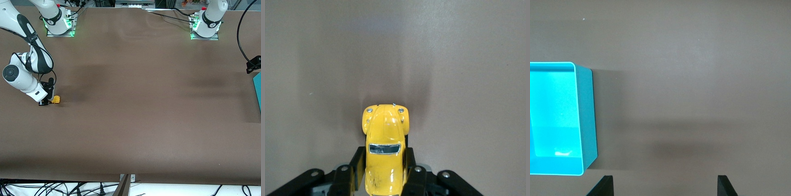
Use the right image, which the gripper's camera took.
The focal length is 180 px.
The turquoise bin at (x=587, y=118) on the left side of the tool?
[a] Yes [b] No
[a] Yes

In gripper-forward terms, how far away is the turquoise bin at (x=587, y=118) from the tips?
[a] 0.365 m [b] 0.247 m
[a] 0.365 m

If I want the jaws centered on the turquoise bin at (x=587, y=118) vertically in the wrist view, how far up or down do I go?
0.008 m up.

